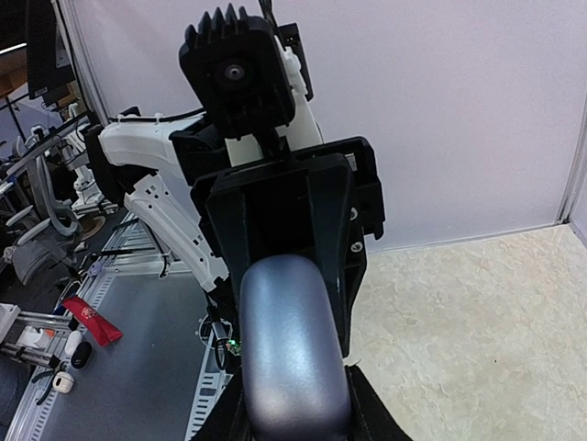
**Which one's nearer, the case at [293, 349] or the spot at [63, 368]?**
the case at [293, 349]

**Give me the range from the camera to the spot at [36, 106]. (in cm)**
259.2 centimetres

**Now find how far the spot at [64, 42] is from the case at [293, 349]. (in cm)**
66.2 centimetres

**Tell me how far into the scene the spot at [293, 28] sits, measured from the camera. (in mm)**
184 millimetres

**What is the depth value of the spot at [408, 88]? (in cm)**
48.2 centimetres

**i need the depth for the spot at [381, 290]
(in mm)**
561 millimetres

